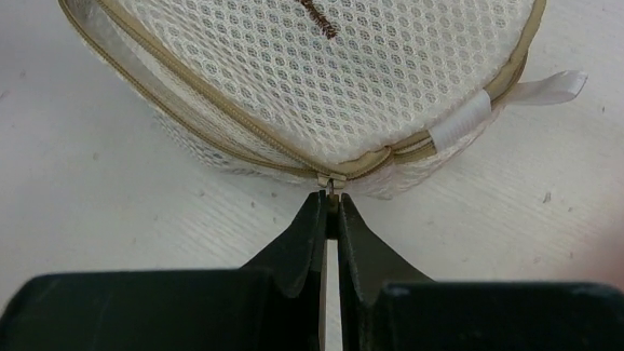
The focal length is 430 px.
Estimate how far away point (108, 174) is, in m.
0.296
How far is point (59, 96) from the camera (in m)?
0.310
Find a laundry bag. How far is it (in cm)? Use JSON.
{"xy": [322, 30], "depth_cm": 14.2}
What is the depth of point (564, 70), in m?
0.266
